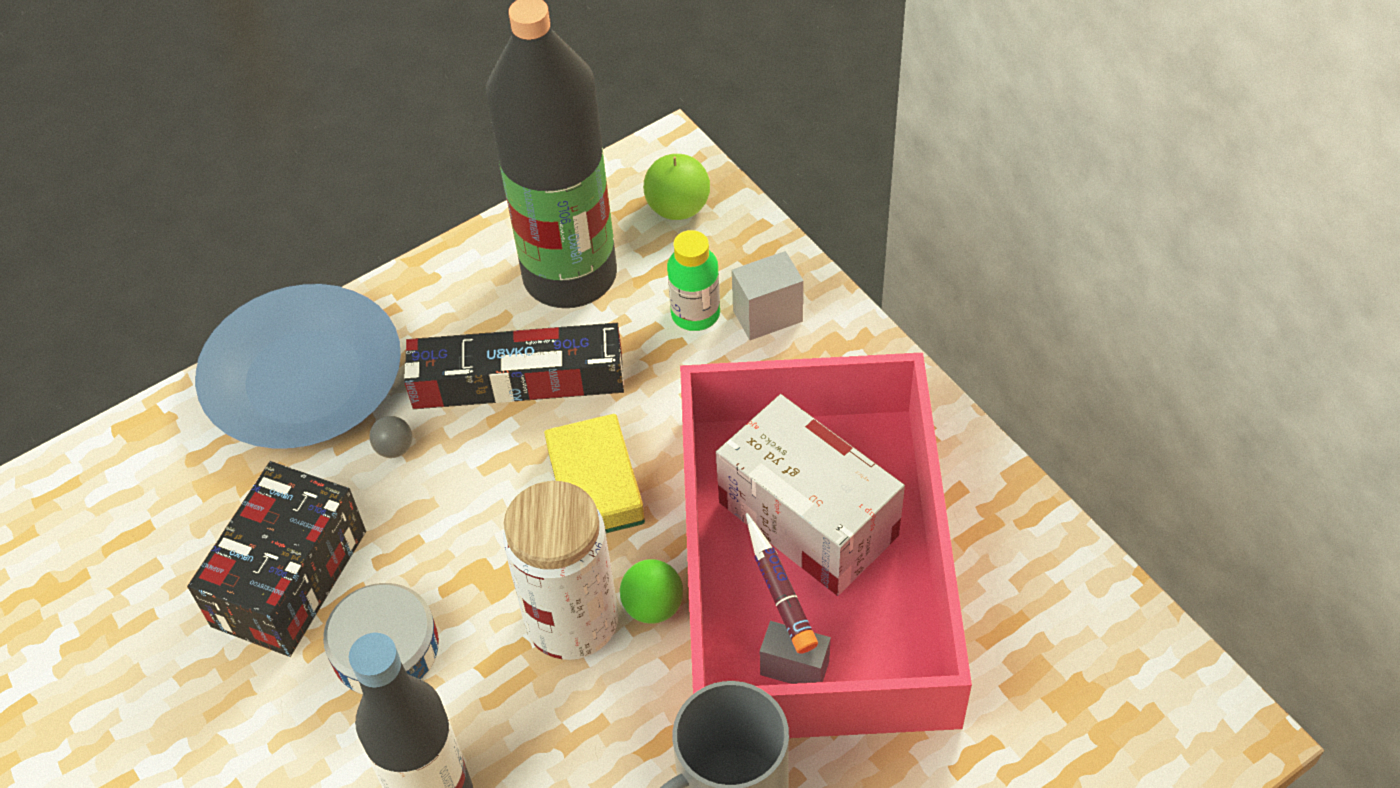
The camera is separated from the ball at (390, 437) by 1.40 m.
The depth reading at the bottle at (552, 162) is 1.36 m.
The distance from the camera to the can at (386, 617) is 1.30 m.
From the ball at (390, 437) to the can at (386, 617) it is 0.17 m.
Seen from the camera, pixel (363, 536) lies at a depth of 1.38 m.
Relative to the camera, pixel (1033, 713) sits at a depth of 1.27 m.
